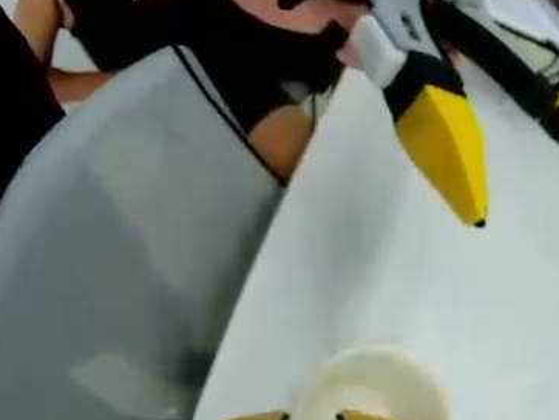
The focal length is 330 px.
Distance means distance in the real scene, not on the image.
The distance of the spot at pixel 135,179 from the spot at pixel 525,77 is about 264 millimeters.
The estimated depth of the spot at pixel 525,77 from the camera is 152 millimeters.
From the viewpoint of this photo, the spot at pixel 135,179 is 210 millimeters away.
